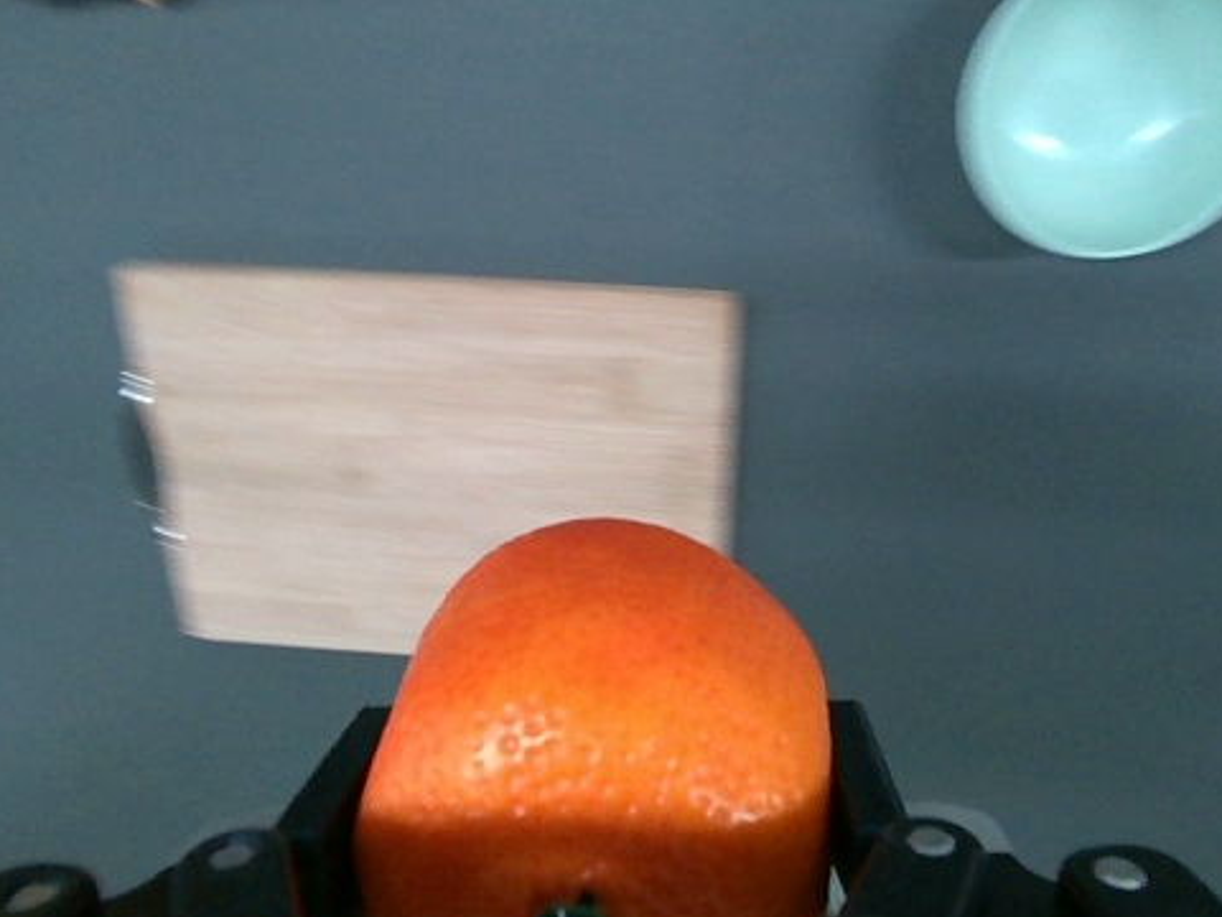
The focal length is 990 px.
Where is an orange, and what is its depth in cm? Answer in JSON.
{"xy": [591, 824], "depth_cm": 11.2}
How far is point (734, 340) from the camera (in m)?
0.530
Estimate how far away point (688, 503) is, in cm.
55.9
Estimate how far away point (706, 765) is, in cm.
11.6
